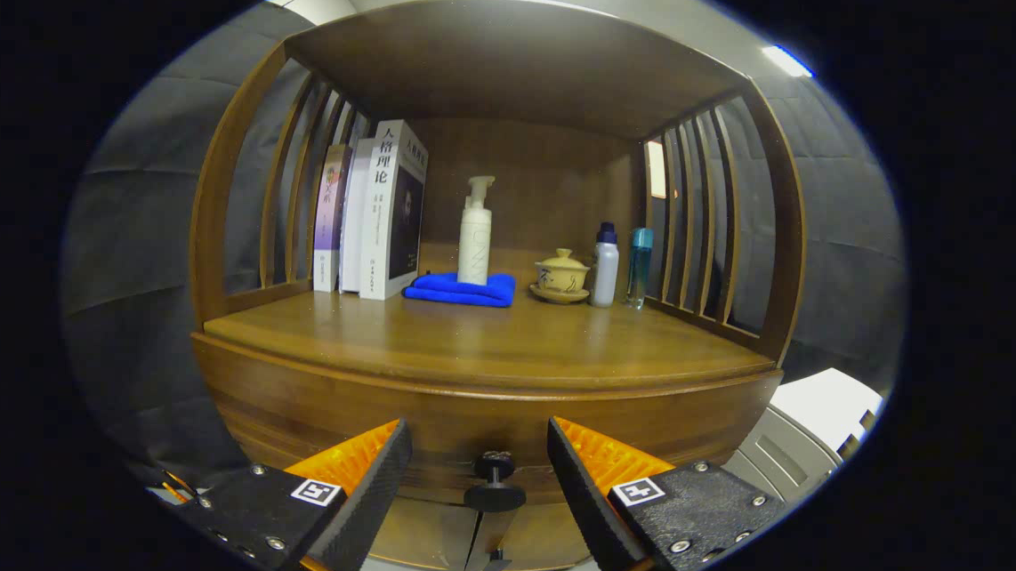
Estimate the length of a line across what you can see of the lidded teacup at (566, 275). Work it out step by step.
Actual span ~ 7.2 cm
Edge pixels: (537, 275), (587, 276)
Span in the image = sqrt((587 - 537)**2 + (276 - 275)**2) = 50 px
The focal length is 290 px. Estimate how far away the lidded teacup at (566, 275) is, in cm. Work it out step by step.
Distance = focal length * actual span / span in the image = 290 * 7.2 / 50 = 41.8 cm
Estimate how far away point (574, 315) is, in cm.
34.5
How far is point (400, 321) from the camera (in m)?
0.268
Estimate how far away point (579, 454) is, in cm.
10.6
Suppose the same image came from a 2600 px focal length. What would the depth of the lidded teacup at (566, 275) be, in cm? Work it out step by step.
Distance = focal length * actual span / span in the image = 2600 * 7.2 / 50 = 374.4 cm
